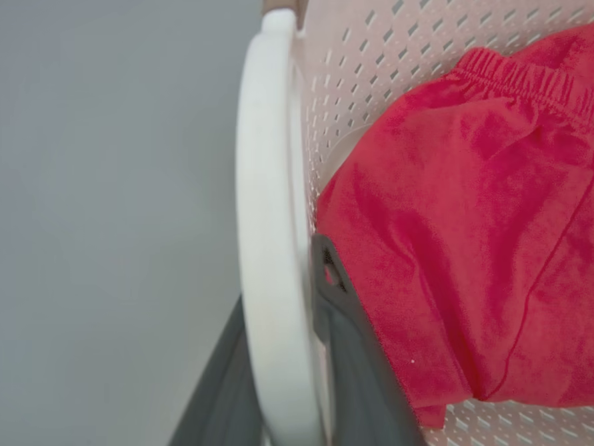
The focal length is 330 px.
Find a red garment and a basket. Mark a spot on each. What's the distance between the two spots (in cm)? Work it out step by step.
Red garment: at (517, 200), depth ≈ 13.7 cm
Basket: at (497, 439), depth ≈ 14.5 cm
Offset in the image plane ≈ 10.9 cm
Depth offset = 14.5 - 13.7 = 0.8 cm
Straight-line distance = sqrt(offset in the image plane^2 + depth offset^2) = sqrt(10.9^2 + 0.8^2) = 10.9 cm
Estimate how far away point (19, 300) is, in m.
0.205
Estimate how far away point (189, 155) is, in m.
0.215
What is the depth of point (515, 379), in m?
0.145
